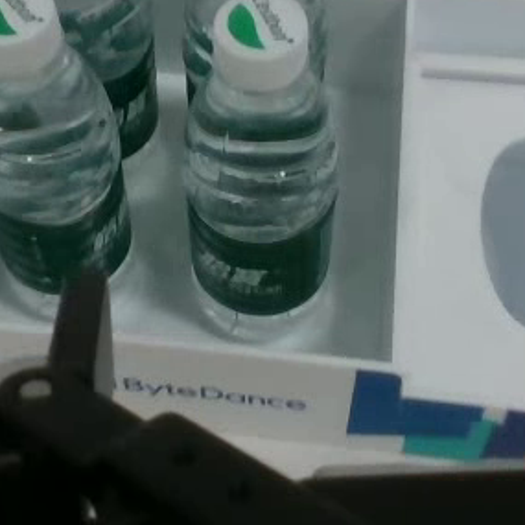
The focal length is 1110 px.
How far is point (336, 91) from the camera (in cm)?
58.0
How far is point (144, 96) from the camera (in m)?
0.50
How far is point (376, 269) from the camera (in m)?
0.50
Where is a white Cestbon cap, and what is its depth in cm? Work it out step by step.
Location: (262, 26)
Edges: (214, 41), (306, 41)
Span in pixels = 306 − 214 = 92 px
Real span ≈ 3.0 cm
Depth = focal length × real span ÷ span in pixels = 1110 × 3.0 ÷ 92 = 36.2 cm
